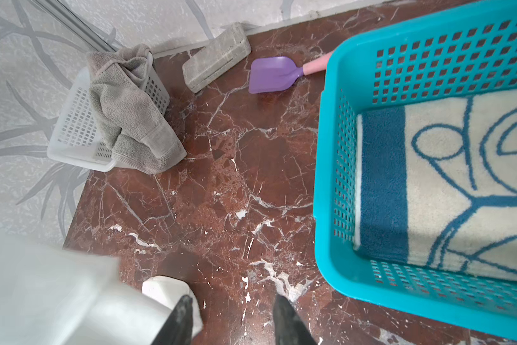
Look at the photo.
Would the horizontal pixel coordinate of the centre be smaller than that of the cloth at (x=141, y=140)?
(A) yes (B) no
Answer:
B
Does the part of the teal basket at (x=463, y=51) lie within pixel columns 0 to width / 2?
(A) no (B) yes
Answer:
A
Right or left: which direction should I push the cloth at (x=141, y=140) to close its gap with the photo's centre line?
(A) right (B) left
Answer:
A
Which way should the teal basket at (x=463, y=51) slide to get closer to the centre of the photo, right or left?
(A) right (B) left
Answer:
B
